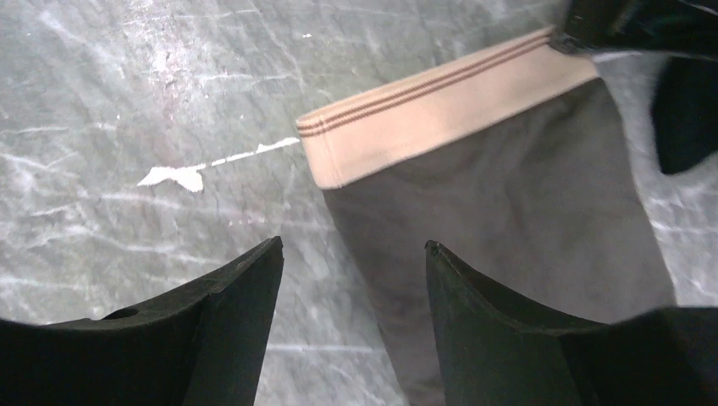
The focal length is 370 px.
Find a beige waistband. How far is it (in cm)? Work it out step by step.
Location: (392, 123)
Endpoints: (307, 157), (561, 54)
Size in the image = √((561 - 307)² + (157 - 54)²) = 274 px
True size ≈ 14.8 cm
Distance = focal length · true size / size in the image = 370 · 14.8 / 274 = 20.0 cm
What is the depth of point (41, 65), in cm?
17.7
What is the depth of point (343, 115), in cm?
18.8
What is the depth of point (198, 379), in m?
0.077
